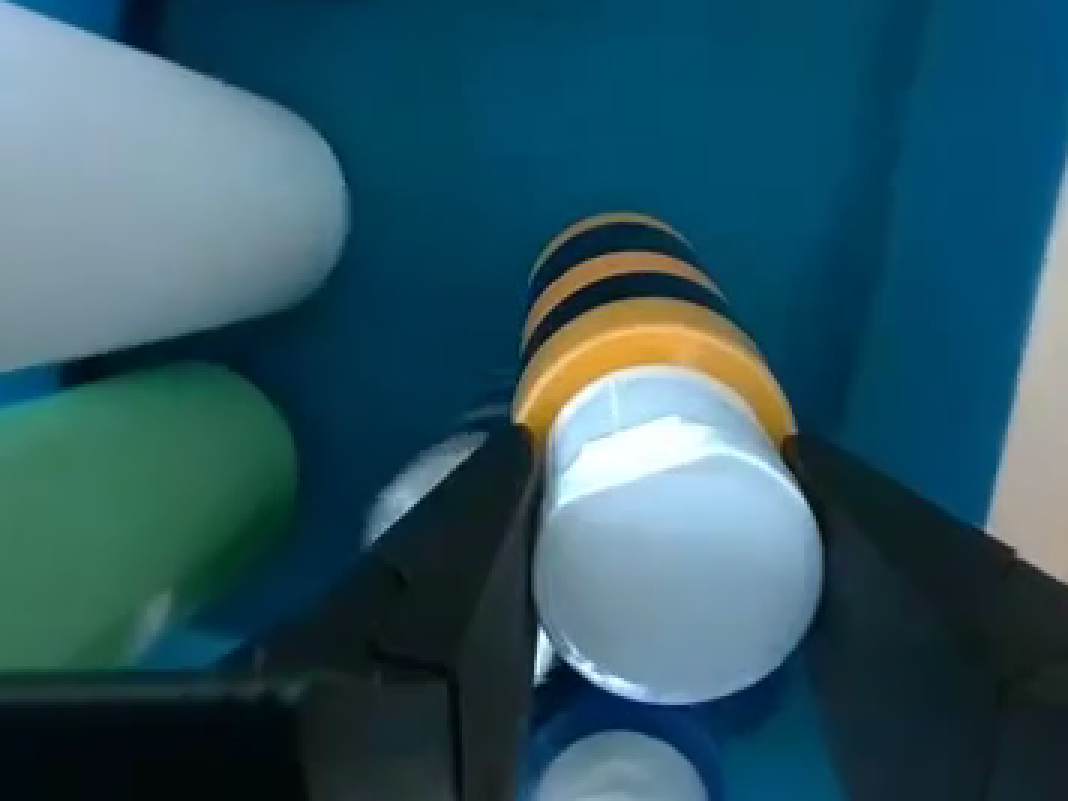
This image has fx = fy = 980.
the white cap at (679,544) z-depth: 87 millimetres
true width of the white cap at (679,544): 25 millimetres
